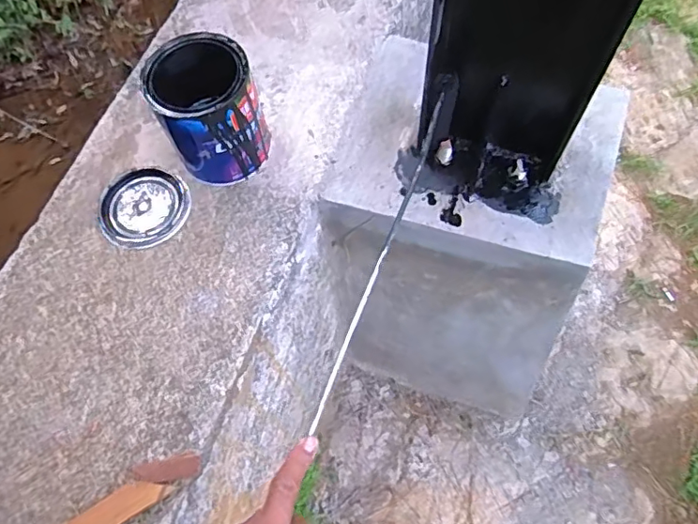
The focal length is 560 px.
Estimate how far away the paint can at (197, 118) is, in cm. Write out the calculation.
Edge pixels: (170, 39), (251, 175)
Physical size ≈ 17.4 cm
Size in pixels = sqrt((251 - 170)^2 + (175 - 39)^2) = 158 px
Distance = focal length * physical size / size in pixels = 560 * 17.4 / 158 = 61.7 cm
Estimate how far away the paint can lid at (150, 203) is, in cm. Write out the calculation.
Edge pixels: (99, 206), (191, 206)
Physical size ≈ 10.5 cm
Size in pixels = 191 - 99 = 92 px
Distance = focal length * physical size / size in pixels = 560 * 10.5 / 92 = 63.9 cm
